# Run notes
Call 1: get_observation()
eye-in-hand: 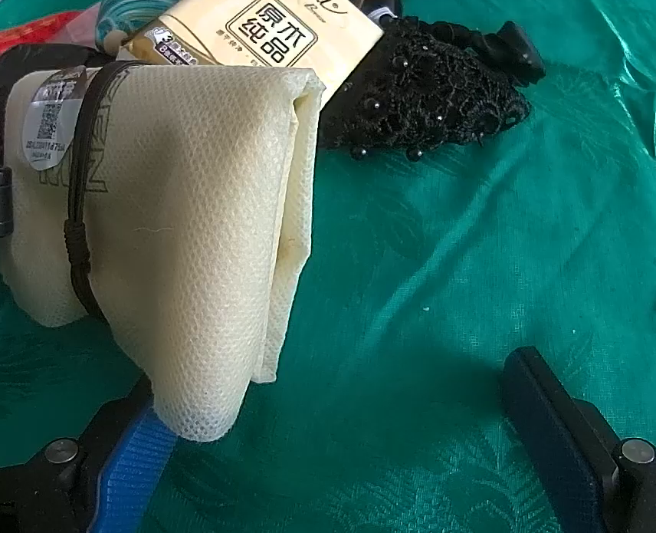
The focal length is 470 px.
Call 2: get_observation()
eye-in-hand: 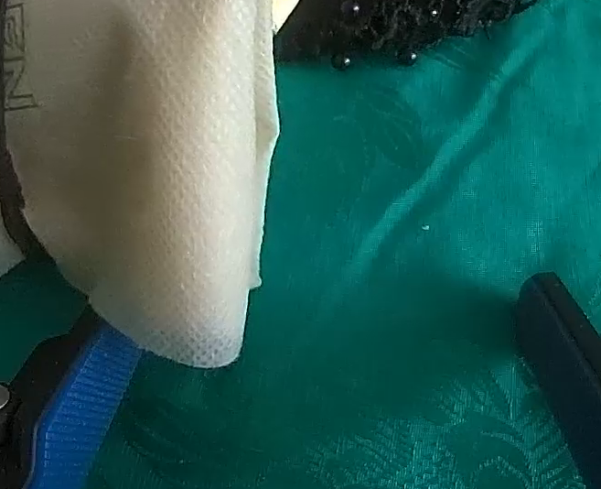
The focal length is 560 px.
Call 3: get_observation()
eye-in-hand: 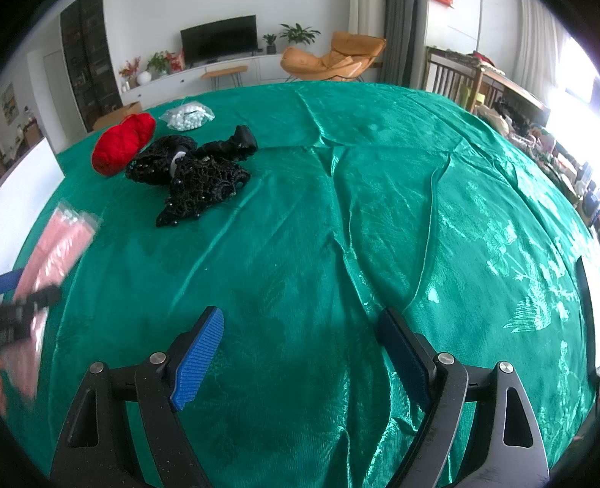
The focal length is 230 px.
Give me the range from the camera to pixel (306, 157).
21.4 cm
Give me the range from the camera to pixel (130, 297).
12.3 cm
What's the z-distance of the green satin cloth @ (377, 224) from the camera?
15.6 cm
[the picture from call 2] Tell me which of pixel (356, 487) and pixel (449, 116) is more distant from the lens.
pixel (449, 116)
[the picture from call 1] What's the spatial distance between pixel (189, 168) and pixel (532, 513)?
10.2 cm
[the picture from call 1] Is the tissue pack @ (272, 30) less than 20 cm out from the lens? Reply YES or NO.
YES
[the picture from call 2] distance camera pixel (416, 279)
11.8 cm
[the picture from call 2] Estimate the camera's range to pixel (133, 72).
7.7 cm
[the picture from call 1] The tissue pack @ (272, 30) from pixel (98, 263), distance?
8.3 cm
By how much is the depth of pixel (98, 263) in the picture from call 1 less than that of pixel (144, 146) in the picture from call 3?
16.2 cm
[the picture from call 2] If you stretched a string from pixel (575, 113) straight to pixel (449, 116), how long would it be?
3.5 cm
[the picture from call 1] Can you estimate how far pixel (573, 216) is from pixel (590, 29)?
14.8 cm
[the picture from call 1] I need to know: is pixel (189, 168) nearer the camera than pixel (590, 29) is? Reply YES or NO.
YES
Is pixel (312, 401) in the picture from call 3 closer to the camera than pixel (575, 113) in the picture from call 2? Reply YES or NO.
YES
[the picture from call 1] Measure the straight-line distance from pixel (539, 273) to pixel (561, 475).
6.4 cm
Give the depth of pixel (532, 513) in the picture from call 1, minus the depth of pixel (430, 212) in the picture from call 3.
-7.3 cm
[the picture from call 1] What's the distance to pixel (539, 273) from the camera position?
12.6 cm
